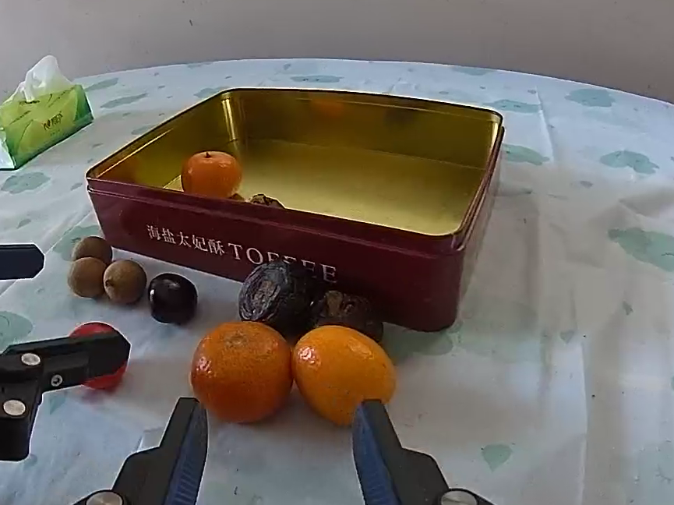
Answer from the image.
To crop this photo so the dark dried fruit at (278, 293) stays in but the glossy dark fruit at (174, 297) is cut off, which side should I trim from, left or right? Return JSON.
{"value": "left"}
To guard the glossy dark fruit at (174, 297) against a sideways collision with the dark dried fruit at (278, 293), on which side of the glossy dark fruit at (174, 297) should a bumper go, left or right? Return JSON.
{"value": "right"}
